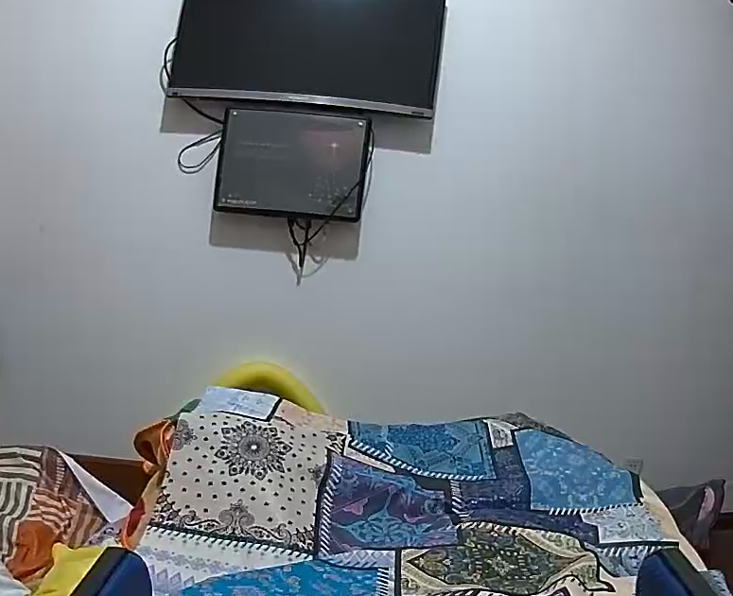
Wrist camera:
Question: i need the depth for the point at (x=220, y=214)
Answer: 62.5 in from the camera.

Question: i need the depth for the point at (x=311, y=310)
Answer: 64.7 in from the camera.

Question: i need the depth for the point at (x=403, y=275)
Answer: 65.1 in from the camera.

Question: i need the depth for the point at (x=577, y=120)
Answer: 65.0 in from the camera.

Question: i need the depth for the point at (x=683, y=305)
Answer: 68.8 in from the camera.

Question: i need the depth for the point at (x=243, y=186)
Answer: 59.6 in from the camera.

